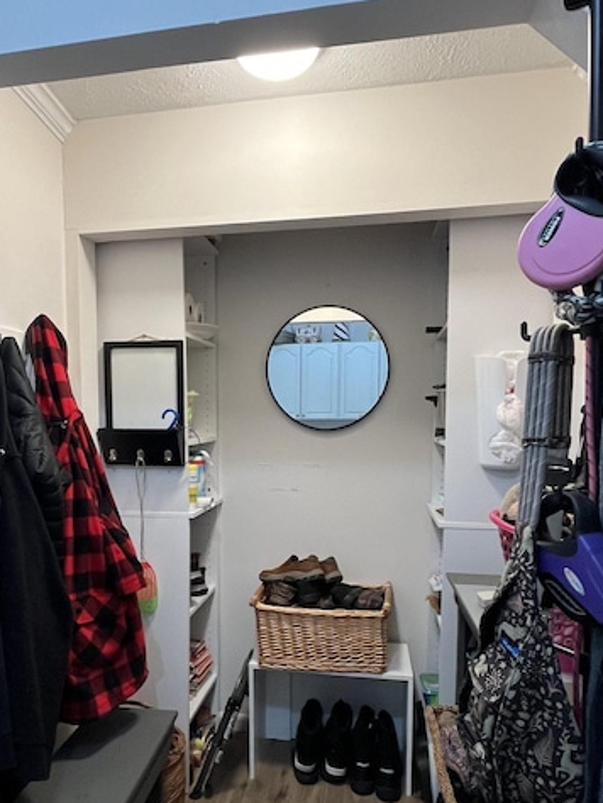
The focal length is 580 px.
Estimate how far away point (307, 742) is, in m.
2.38
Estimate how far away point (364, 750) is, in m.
2.32
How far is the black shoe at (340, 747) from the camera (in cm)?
234.8
